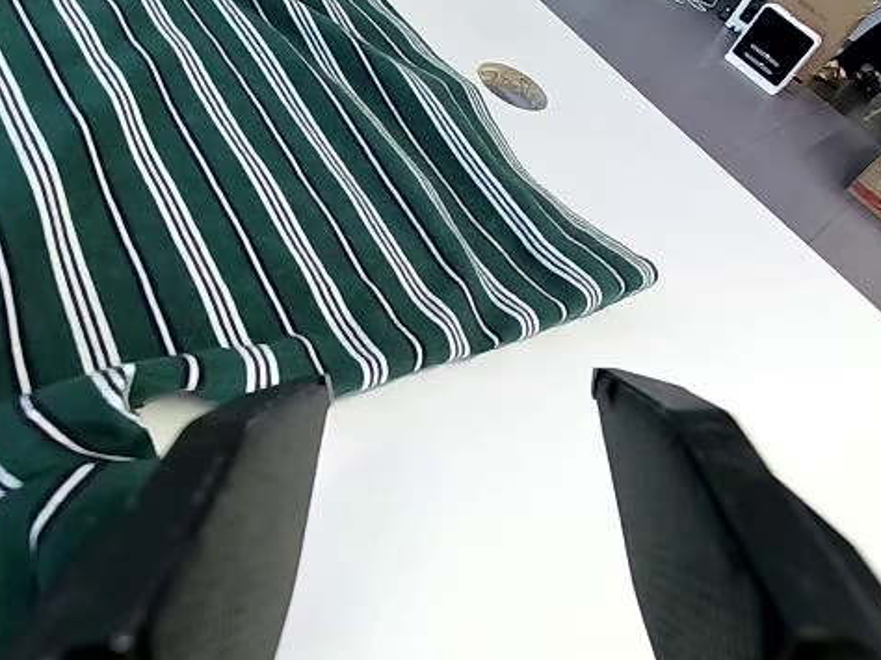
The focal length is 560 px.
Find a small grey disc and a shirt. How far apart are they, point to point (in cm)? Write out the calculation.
Small grey disc: pixel (510, 86), depth ≈ 38.3 cm
Shirt: pixel (114, 207), depth ≈ 19.3 cm
Gap across the image ≈ 18.6 cm
Depth gap = 38.3 - 19.3 = 19.0 cm
Distance = sqrt(gap across the image^2 + depth gap^2) = sqrt(18.6^2 + 19.0^2) = 26.6 cm
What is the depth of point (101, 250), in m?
0.181
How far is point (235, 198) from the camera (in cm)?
21.9
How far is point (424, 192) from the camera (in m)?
0.273
